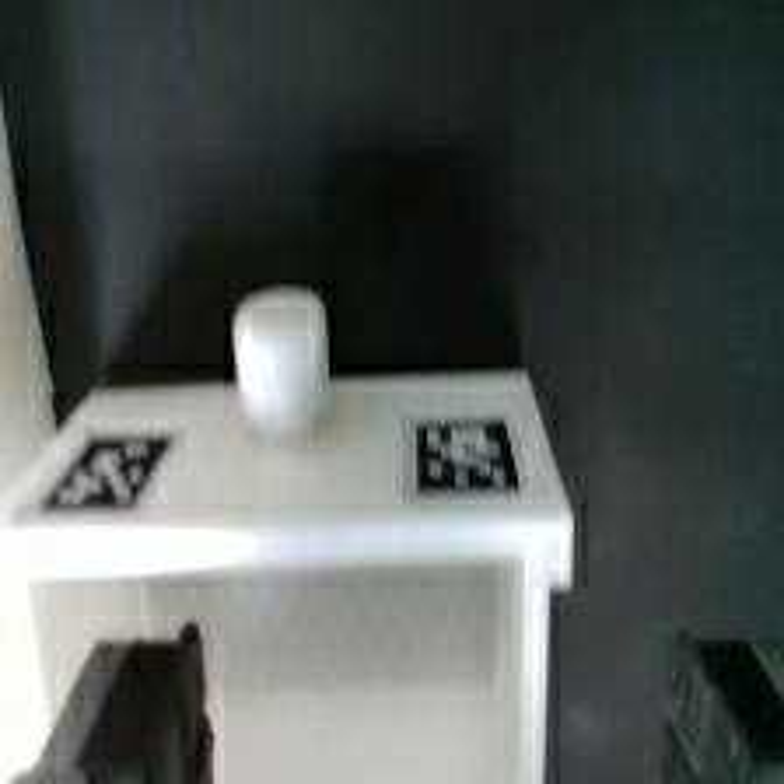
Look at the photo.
To fit around the round knob, the fingers should spread 2 centimeters.
The camera's distance to the round knob comes out to 11 centimeters.
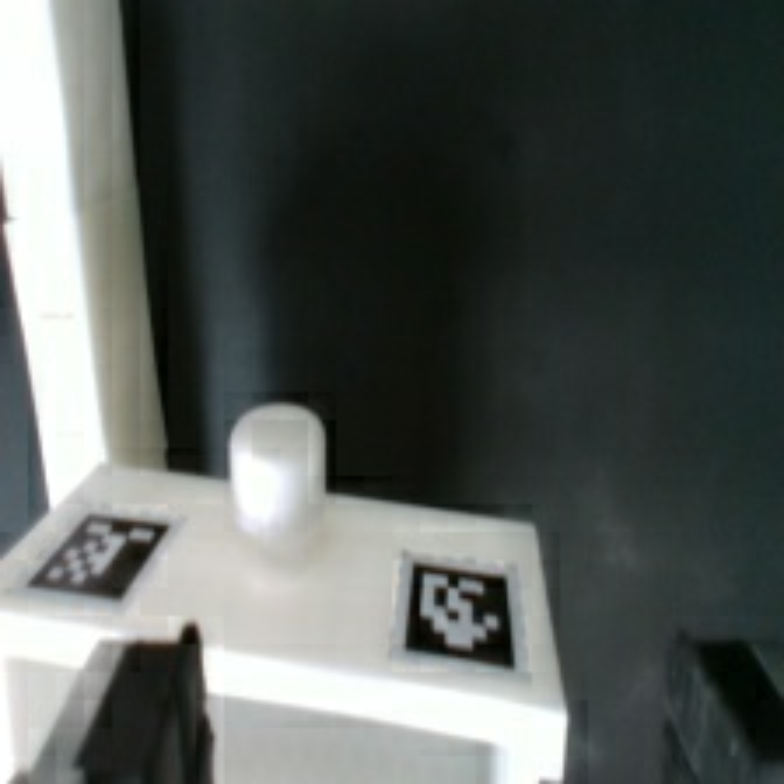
The camera's distance to the tray comes out to 11 centimeters.
